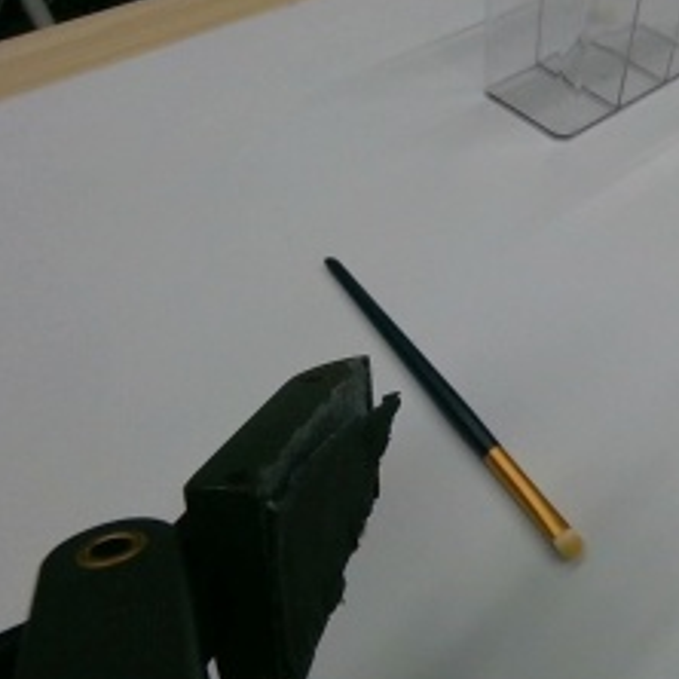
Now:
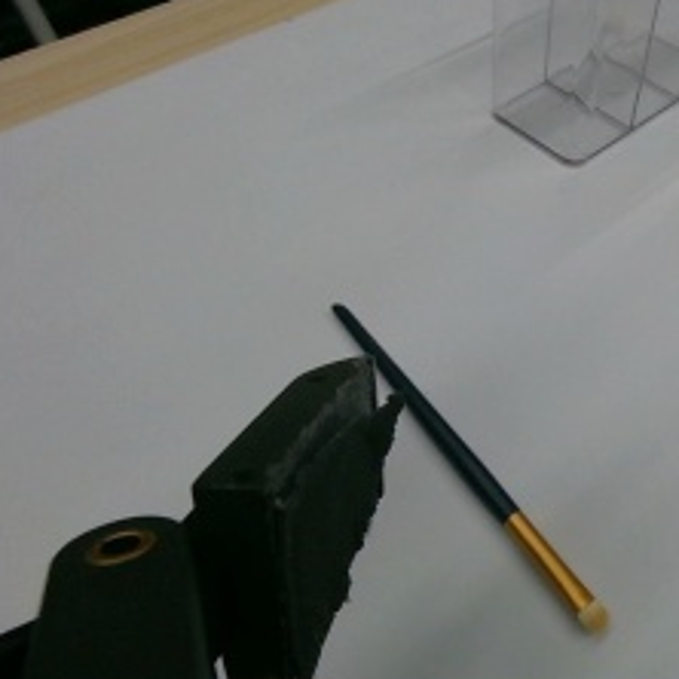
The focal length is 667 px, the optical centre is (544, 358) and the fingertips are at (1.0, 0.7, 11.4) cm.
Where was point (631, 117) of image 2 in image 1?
[618, 97]
